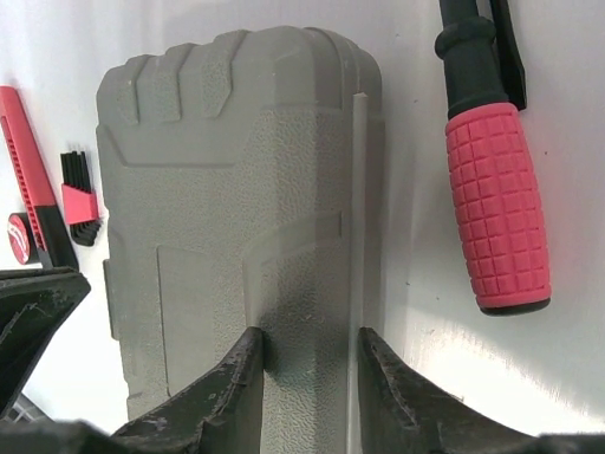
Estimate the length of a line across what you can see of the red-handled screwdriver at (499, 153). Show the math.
Real size ≈ 2.1 cm
Edge pixels: (448, 161), (528, 150)
Size in the image = √((528 − 448)² + (161 − 150)²) = 81 px
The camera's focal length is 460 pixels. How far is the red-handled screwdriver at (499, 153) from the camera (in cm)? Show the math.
Distance = focal length × real size / size in the image = 460 × 2.1 / 81 = 11.9 cm
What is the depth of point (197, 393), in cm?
9.2
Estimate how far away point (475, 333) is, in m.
0.151
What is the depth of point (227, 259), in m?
0.150
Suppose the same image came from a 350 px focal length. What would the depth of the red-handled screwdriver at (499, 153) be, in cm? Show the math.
Distance = focal length × real size / size in the image = 350 × 2.1 / 81 = 9.1 cm
